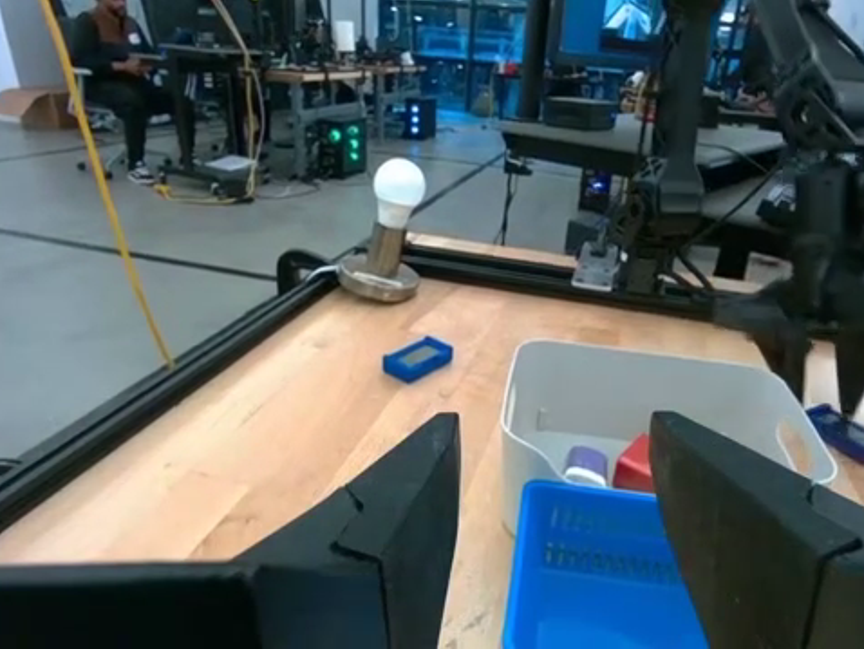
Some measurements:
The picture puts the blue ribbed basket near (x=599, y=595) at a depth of 332 mm.
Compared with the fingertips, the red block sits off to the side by 81 mm right.
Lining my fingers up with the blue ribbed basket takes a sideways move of 47 mm right.
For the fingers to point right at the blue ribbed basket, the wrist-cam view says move down.
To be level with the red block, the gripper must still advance 248 mm.
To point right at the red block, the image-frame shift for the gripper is down.
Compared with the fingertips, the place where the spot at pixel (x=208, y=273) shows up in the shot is higher.
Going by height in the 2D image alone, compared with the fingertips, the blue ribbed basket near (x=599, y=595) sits lower.
